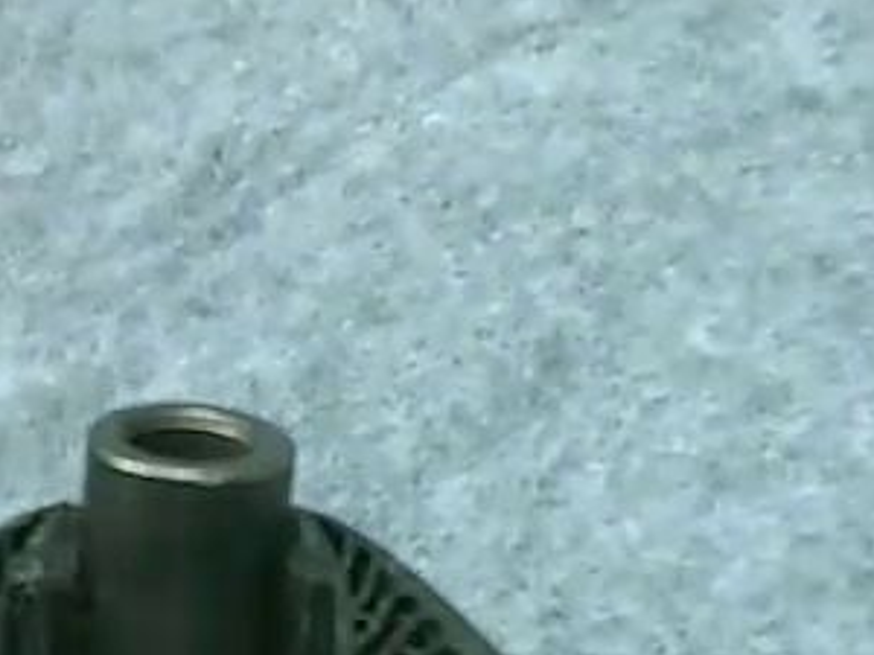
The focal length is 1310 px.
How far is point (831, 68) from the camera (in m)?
0.163
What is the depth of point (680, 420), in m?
0.158
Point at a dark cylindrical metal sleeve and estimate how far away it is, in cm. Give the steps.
Position in the image: (187, 519)
Endpoints: (88, 618), (265, 628)
Apparent size = sqrt((265 - 88)^2 + (628 - 618)^2) = 177 px
True size: about 1.5 cm
Depth = focal length * true size / apparent size = 1310 * 1.5 / 177 = 11.1 cm
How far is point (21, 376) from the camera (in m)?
0.180
